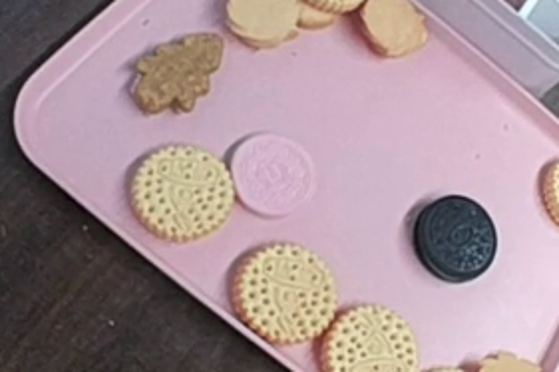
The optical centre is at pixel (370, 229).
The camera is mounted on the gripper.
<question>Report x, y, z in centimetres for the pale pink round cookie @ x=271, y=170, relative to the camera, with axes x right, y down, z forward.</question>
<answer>(-5.0, -3.0, 33.0)</answer>
